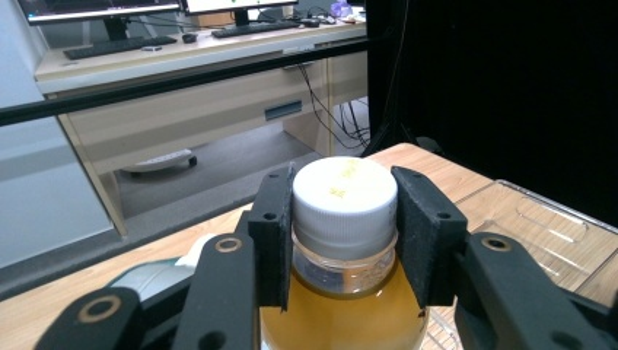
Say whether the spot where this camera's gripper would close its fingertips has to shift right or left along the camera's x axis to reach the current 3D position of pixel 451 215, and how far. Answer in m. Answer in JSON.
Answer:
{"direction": "right", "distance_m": 0.022}

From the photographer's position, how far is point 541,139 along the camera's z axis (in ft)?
4.034

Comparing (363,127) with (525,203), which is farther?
(363,127)

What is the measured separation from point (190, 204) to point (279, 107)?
2.211 feet

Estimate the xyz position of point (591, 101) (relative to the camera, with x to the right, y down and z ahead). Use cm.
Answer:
(95.4, -24.6, 105.6)

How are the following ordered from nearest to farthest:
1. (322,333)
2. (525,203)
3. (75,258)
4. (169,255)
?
(322,333)
(525,203)
(169,255)
(75,258)

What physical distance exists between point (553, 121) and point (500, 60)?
1.019 feet

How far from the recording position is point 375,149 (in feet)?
5.469

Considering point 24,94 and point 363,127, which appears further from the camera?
point 363,127

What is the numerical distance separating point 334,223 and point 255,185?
1.664 m

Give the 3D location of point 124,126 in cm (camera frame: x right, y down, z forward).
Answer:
(-75.1, -19.7, 128.4)

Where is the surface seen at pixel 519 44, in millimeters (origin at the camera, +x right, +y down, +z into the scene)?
(800, -491, 1183)

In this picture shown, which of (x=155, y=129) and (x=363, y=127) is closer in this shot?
(x=155, y=129)

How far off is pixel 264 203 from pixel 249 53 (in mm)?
1412

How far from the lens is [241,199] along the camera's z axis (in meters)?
1.621

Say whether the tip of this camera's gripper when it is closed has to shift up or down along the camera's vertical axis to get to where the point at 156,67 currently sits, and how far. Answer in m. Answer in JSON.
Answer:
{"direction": "up", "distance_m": 0.411}

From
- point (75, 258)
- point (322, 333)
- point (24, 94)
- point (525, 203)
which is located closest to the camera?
point (322, 333)

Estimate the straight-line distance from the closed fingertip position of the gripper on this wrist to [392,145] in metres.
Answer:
1.616

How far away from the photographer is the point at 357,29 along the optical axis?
1.554 m

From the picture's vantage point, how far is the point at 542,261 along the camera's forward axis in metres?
0.427

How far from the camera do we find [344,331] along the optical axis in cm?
7.9

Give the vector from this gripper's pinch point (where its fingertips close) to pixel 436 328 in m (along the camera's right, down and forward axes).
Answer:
(0.135, 0.169, 0.243)

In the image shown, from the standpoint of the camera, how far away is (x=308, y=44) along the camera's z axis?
59.42 inches

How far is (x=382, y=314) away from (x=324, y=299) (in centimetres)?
1.5

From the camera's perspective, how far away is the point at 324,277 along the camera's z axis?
82mm

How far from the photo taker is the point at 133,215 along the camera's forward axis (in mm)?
1564

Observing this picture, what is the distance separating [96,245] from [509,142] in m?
1.837
